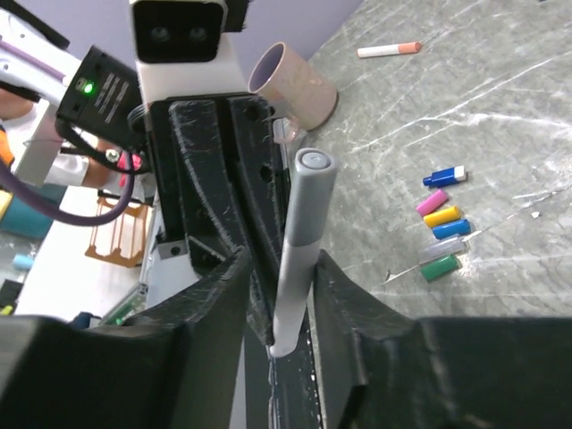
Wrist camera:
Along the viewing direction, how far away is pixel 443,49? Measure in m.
0.423 meters

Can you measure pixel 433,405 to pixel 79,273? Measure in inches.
100.7 inches

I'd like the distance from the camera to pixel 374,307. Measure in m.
0.085 meters

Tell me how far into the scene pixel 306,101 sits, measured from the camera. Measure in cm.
52.6 centimeters

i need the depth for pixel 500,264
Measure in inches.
11.0 inches

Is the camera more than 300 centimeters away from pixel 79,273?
No

